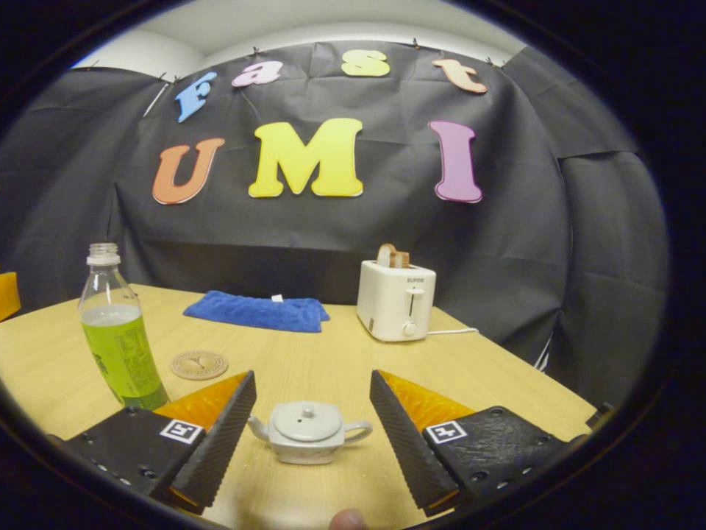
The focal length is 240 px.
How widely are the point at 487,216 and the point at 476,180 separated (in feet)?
0.405

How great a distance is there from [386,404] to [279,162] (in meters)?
0.744

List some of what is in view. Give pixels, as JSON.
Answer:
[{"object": "bottle", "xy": [117, 335]}]

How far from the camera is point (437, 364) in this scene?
357 millimetres

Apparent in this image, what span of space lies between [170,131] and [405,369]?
1.278 m

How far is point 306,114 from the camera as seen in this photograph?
629 millimetres

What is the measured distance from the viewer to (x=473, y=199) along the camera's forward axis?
60.0 centimetres

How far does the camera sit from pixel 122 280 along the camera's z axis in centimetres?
11.6

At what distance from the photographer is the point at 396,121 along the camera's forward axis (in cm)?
62.1

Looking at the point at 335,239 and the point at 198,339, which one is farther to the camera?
the point at 335,239

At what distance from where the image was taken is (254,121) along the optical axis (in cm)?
63.0

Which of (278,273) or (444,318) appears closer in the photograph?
(444,318)

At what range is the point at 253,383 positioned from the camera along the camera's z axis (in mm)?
127

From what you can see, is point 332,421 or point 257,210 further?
point 257,210

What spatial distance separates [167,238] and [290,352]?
67.5 centimetres

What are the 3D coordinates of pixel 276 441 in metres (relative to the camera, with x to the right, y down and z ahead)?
(-0.046, 0.141, 0.112)

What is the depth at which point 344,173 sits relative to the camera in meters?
0.641

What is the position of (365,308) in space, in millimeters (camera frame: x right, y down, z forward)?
(32, 113, 540)
